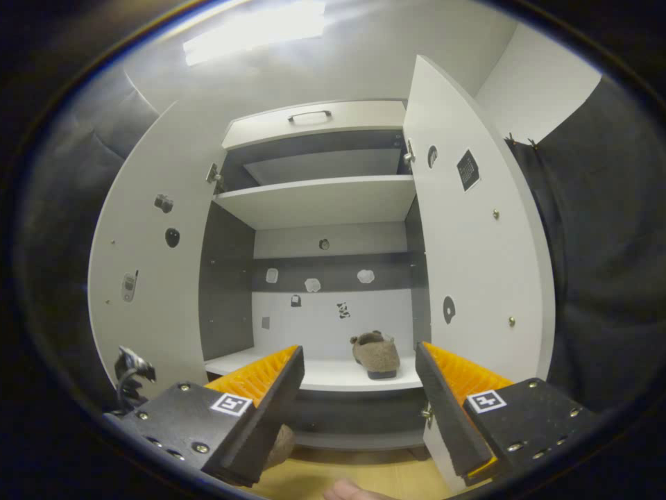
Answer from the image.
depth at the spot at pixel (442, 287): 27.7 centimeters
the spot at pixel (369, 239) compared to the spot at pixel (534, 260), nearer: The spot at pixel (534, 260)
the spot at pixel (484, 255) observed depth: 16.9 centimeters
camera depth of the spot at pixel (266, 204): 54.3 centimeters
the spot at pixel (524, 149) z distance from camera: 69.0 centimeters
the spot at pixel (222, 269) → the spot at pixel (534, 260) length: 59.0 centimeters
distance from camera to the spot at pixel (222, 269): 51.8 centimeters
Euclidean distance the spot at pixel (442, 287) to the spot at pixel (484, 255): 12.2 centimeters
